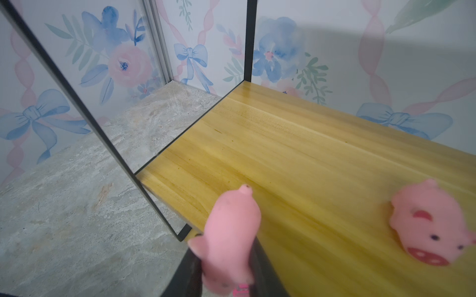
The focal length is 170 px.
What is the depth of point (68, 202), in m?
0.327
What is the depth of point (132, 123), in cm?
47.6
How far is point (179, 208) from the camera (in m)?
0.130
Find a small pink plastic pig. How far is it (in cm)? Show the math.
Pixel: (222, 249)
Edges: (195, 254), (257, 231)
Size in the image = √((257 − 195)² + (254 − 231)²) = 66 px
Physical size ≈ 3.1 cm
Depth = focal length × physical size ÷ size in the image = 170 × 3.1 ÷ 66 = 8.0 cm
